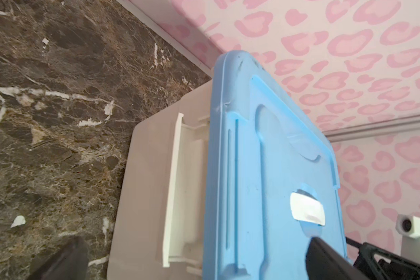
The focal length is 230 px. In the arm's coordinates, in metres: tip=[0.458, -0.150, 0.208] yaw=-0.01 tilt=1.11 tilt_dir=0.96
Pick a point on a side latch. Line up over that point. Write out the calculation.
Side latch: pixel (171, 191)
Going straight down, the gripper lands at: (33, 231)
Gap right in the image: about 0.030 m
Gap up in the image: about 0.026 m
Image right, in the arm's axes = (cos(yaw), sin(yaw)) = (cos(-0.01), sin(-0.01)) = (1.000, -0.010)
Image up, in the arm's axes = (-sin(yaw), cos(yaw)) = (0.010, 1.000)
Move = gap right * image right + gap up * image up = 0.030 * (1.000, -0.010) + 0.026 * (0.010, 1.000) = (0.030, 0.026) m
New position = tip + move = (0.458, -0.150) + (0.030, 0.026) = (0.488, -0.124) m
Length of the move = sqrt(0.030^2 + 0.026^2) = 0.040 m
Lined up before the move (within 0.02 m)? 0.040 >= 0.02, so no
